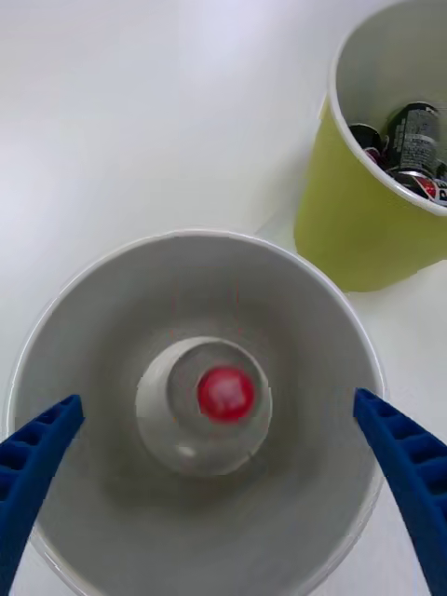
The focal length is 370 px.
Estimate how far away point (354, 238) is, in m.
0.316
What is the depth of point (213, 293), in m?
0.311
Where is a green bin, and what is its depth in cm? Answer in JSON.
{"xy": [358, 232], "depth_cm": 30.3}
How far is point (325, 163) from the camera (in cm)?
29.1
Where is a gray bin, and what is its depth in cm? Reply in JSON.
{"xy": [92, 326], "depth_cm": 25.8}
